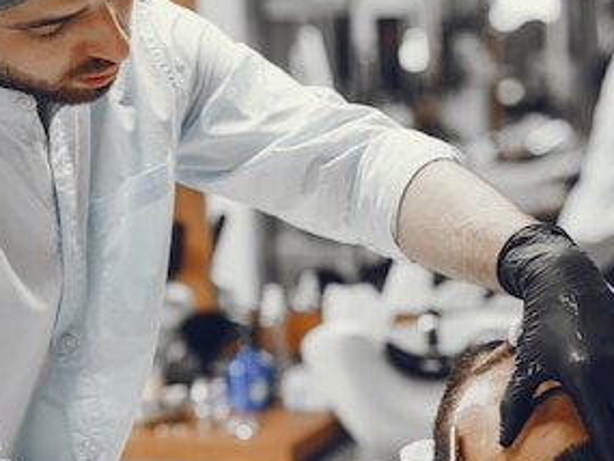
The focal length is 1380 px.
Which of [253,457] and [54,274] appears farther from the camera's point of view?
[253,457]

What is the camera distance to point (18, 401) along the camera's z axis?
1.40 m

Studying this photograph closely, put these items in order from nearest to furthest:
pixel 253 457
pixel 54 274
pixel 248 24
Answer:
pixel 54 274
pixel 253 457
pixel 248 24

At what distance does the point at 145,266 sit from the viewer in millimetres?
1475

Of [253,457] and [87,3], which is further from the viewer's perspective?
[253,457]

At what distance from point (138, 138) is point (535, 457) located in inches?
23.2

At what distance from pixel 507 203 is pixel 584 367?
1.05 ft

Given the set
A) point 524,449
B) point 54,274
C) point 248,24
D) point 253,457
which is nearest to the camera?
point 524,449

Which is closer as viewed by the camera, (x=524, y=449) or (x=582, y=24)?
(x=524, y=449)

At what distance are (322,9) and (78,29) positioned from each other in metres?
1.87

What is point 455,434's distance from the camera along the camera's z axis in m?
1.33

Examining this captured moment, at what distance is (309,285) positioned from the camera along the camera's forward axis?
304 cm

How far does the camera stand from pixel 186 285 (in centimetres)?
299

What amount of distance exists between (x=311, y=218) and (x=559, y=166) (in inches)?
64.3

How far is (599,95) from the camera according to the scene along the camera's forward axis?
3.21 metres

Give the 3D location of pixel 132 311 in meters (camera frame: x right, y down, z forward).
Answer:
(-0.19, 0.09, 1.46)

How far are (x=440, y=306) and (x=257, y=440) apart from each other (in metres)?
0.53

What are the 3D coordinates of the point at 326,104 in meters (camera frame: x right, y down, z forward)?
(0.02, -0.15, 1.62)

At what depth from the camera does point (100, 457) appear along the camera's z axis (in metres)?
1.42

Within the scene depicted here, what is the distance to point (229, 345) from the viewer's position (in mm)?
2965

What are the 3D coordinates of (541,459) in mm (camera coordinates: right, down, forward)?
(199, 195, 1181)

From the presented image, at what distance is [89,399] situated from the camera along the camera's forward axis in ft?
4.67

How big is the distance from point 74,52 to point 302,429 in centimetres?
150
